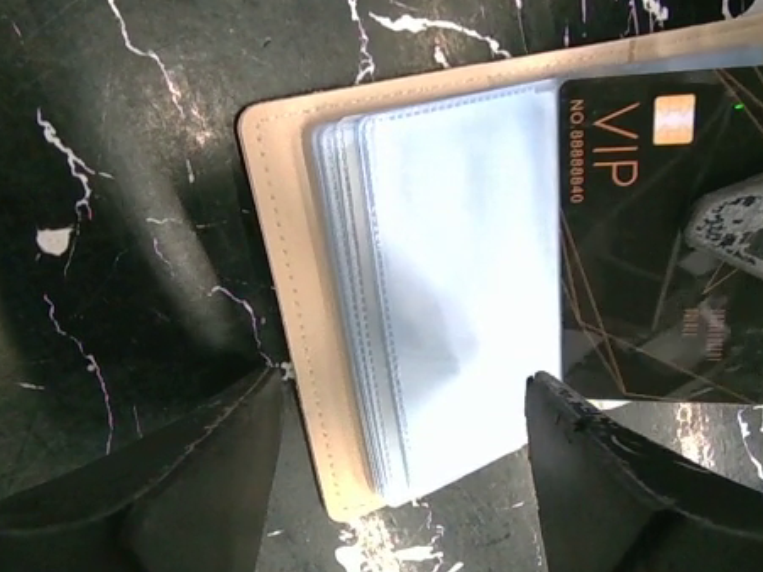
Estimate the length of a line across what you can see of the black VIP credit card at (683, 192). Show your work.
Real size ≈ 8.5 cm
Opposite edges: (677, 399), (687, 71)
Apparent size = √((687 - 677)² + (399 - 71)²) = 328 px
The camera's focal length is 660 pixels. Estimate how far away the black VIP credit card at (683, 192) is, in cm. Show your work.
Distance = focal length · real size / apparent size = 660 · 8.5 / 328 = 17.1 cm
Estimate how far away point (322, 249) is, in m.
0.15
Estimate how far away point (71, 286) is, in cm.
12.7
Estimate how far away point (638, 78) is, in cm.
15.2
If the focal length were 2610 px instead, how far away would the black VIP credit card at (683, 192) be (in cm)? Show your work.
Distance = focal length · real size / apparent size = 2610 · 8.5 / 328 = 67.6 cm
